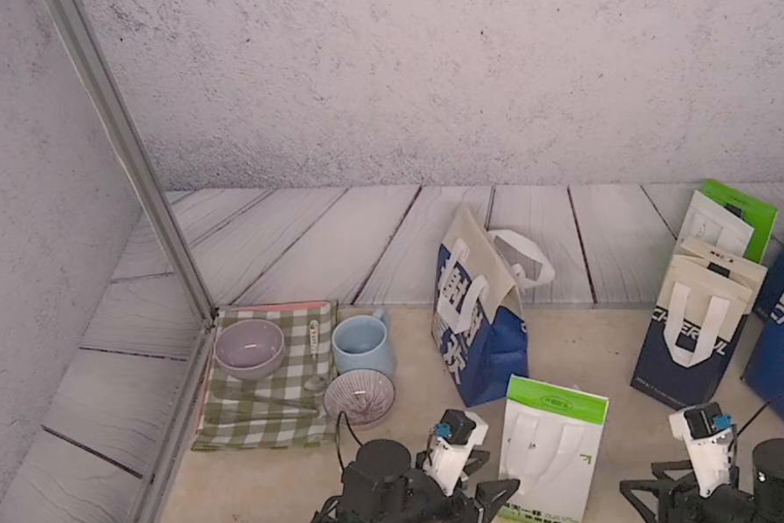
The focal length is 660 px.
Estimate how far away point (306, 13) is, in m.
0.879
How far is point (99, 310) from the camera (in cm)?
93.4
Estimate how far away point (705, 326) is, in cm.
91.7
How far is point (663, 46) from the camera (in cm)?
91.2
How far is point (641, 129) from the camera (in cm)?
100.9
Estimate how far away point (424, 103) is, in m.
0.974
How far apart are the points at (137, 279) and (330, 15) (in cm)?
51.2
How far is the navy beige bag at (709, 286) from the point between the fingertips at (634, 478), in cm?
30.6
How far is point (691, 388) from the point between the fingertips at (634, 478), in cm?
32.9
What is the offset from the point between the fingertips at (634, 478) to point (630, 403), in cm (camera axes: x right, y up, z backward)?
7.0, 6.5, -32.7
